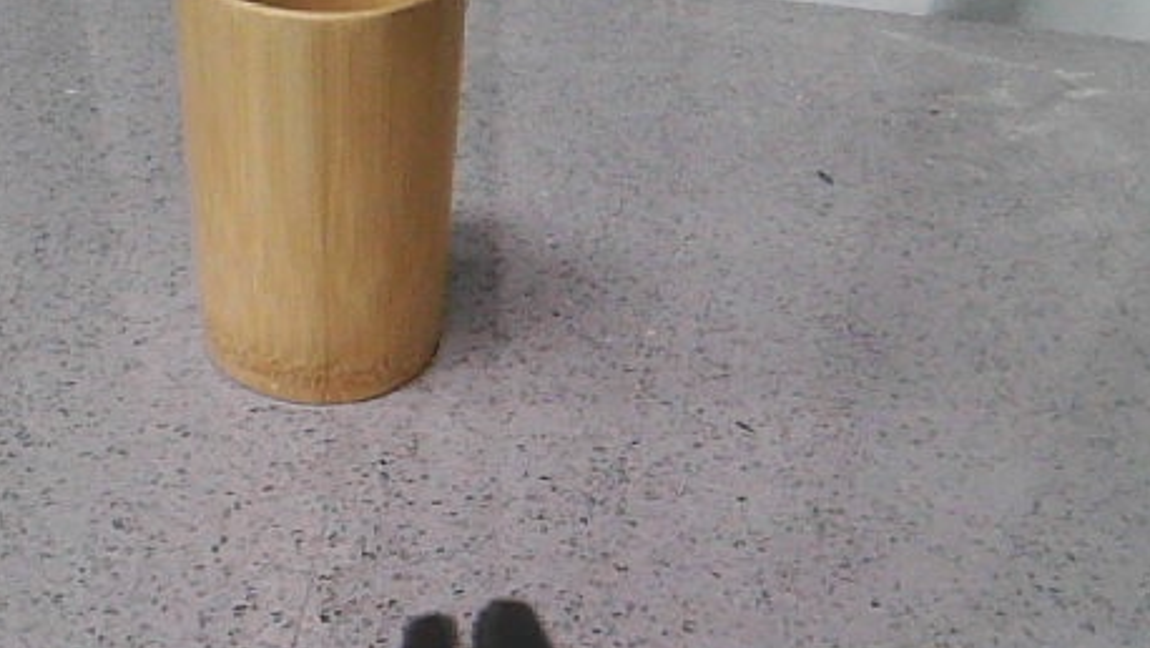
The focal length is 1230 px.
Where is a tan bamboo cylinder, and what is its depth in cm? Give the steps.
Position in the image: (290, 232)
Edges: (189, 151), (453, 151)
Apparent size = 453 - 189 = 264 px
Actual size: about 7.4 cm
Depth = focal length * actual size / apparent size = 1230 * 7.4 / 264 = 34.5 cm
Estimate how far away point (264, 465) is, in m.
0.363
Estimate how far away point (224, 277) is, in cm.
36.6
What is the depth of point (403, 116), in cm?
33.2
